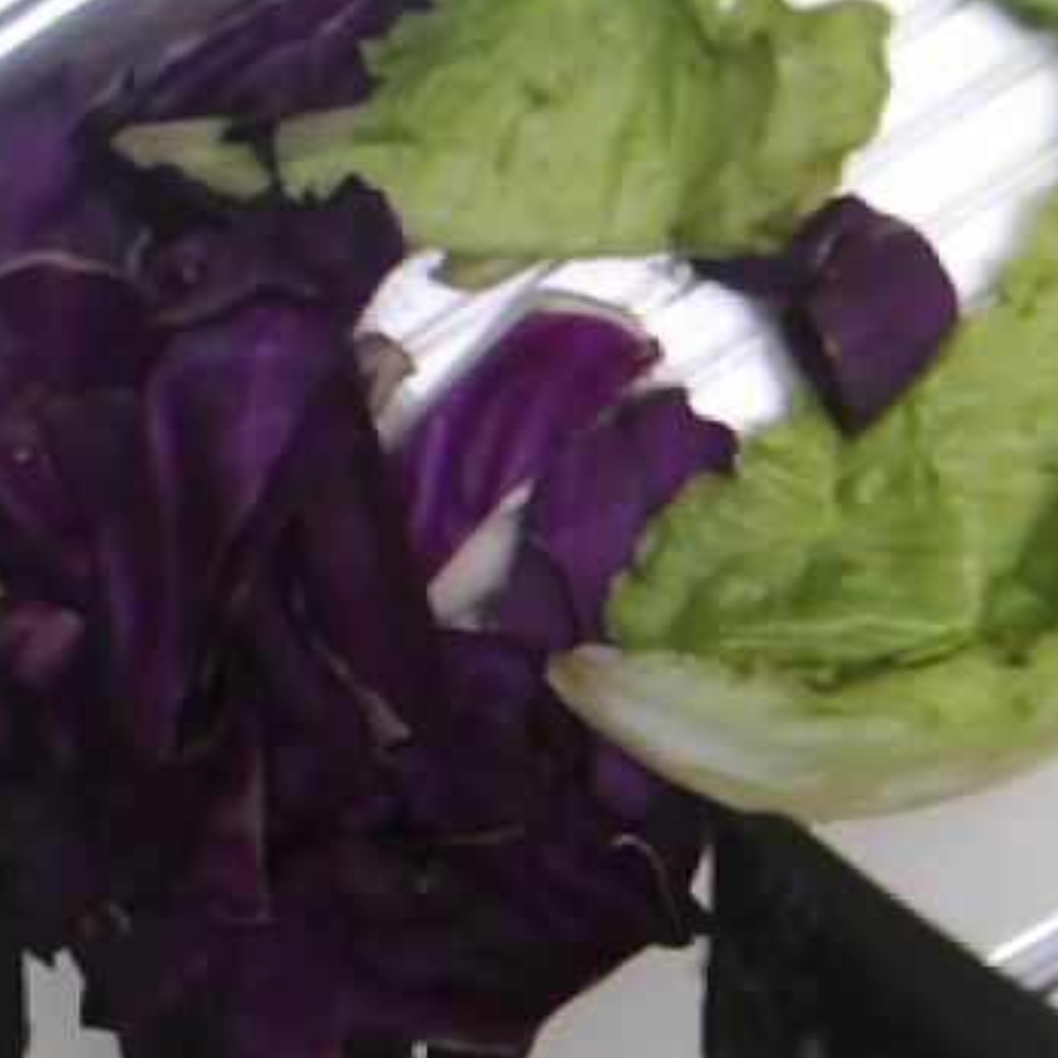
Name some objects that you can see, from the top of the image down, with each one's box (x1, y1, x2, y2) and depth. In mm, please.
purple cabbage leaf: [695, 195, 960, 436], 171 mm
purple cabbage leaf: [390, 296, 659, 579], 173 mm
purple cabbage leaf: [494, 387, 738, 649], 179 mm

